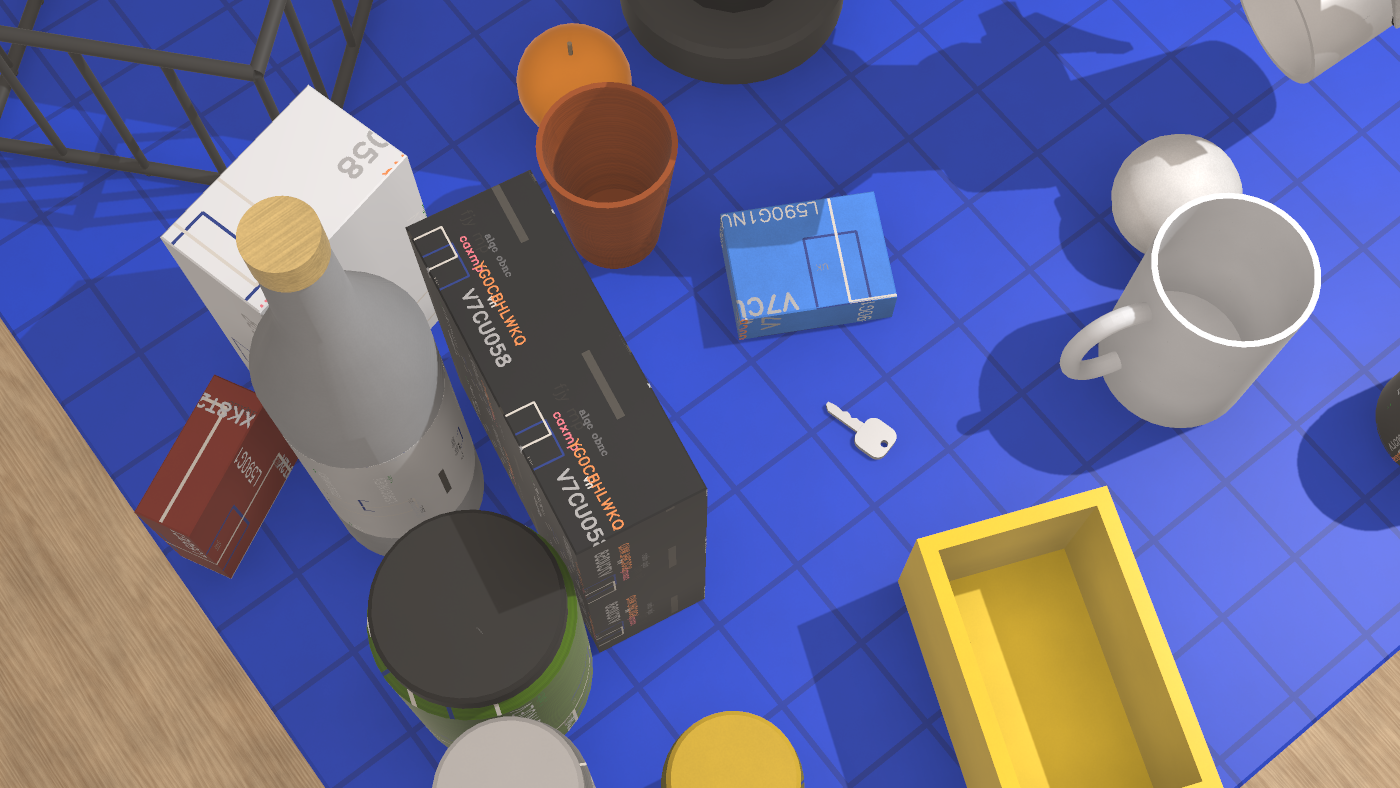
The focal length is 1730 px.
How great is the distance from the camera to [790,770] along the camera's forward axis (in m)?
0.712

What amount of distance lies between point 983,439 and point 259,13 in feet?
1.555

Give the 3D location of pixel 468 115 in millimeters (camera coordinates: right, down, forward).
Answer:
(-129, -155, 967)

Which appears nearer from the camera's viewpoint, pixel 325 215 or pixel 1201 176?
pixel 325 215

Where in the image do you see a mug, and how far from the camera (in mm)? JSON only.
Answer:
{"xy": [1218, 289], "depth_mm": 908}

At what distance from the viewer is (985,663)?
0.858 m

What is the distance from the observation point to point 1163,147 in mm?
893

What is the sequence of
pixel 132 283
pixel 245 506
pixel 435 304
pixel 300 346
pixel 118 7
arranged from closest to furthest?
pixel 300 346 < pixel 435 304 < pixel 245 506 < pixel 132 283 < pixel 118 7

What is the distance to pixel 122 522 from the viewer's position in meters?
1.830

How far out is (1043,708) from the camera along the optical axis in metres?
0.850

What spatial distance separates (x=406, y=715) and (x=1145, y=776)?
1.184ft

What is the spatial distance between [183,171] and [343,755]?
13.05 inches

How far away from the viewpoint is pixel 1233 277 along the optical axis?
2.920ft

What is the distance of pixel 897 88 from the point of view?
0.974 meters

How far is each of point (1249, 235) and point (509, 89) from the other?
40.6 cm

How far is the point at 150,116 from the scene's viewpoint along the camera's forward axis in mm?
966

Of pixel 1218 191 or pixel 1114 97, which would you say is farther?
pixel 1114 97

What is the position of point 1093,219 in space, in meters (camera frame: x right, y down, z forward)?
(0.215, -0.095, 0.946)
